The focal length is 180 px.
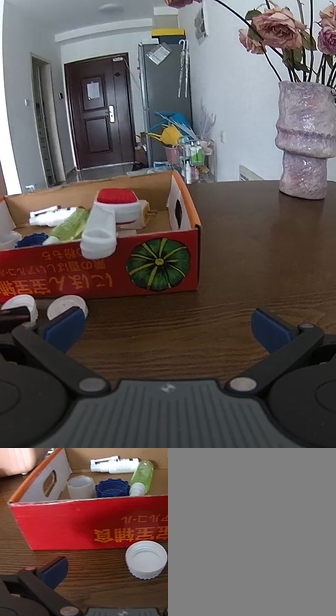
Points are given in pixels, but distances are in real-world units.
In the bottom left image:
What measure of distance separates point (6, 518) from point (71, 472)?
0.173 meters

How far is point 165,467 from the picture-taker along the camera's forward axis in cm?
34.3

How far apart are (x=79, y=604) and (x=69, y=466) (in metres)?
0.293

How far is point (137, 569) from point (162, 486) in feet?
0.636

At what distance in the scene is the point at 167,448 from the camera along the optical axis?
31.5 centimetres

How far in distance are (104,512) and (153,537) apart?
6.2 centimetres

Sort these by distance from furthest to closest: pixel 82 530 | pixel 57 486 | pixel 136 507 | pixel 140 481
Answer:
pixel 57 486 → pixel 140 481 → pixel 82 530 → pixel 136 507

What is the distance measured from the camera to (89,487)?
28.4 centimetres

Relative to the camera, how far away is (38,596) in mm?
75

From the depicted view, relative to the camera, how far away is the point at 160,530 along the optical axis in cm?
17.7

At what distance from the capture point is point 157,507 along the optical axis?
6.21 inches

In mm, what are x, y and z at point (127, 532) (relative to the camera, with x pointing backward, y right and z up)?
(-185, 45, -1)

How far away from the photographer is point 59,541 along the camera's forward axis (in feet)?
0.683

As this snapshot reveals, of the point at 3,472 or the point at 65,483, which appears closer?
the point at 65,483

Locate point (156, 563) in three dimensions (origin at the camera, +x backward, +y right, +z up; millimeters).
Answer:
(-162, 67, -31)

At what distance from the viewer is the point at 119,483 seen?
0.287 metres

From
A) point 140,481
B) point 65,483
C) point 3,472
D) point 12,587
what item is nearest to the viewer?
point 12,587

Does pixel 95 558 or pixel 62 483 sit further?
pixel 62 483

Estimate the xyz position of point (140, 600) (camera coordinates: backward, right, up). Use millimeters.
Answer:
(-154, 49, -64)

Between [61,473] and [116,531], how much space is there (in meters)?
0.201

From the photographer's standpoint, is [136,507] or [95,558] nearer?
[136,507]

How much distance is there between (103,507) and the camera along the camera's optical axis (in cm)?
16.6

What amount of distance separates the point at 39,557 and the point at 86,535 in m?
0.069
